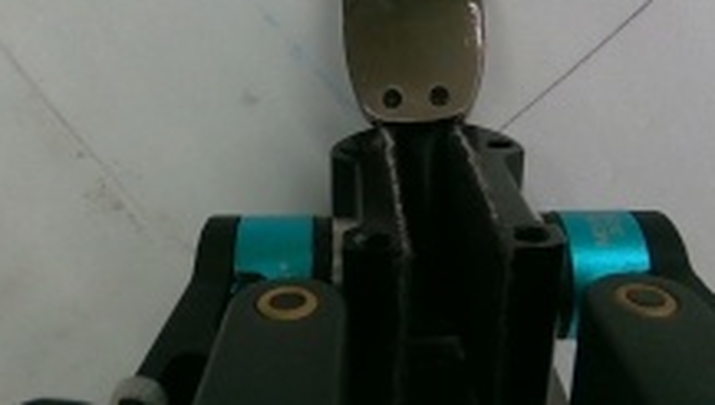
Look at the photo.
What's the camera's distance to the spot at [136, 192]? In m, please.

0.115m

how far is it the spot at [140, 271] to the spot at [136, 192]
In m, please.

0.013m

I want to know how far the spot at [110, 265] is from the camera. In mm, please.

115mm

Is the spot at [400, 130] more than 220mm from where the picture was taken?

no

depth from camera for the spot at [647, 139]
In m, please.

0.112m

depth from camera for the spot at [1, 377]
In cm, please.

11.6cm

